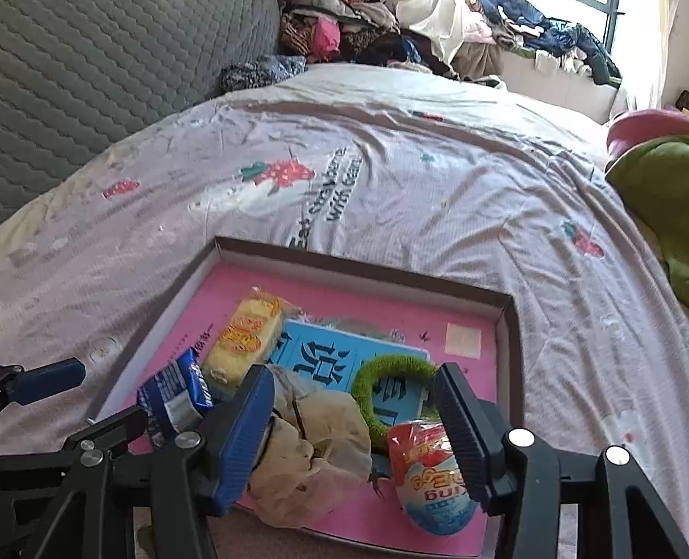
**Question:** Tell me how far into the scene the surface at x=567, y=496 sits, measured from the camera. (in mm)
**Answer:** approximately 60 millimeters

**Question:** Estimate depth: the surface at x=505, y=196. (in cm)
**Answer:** approximately 45.3 centimeters

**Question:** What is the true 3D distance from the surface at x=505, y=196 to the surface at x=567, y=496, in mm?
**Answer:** approximately 465 millimeters

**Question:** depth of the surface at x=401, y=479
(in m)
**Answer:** approximately 0.171 meters

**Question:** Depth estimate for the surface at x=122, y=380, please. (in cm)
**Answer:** approximately 22.8 centimeters

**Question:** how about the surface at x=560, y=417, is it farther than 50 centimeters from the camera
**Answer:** no

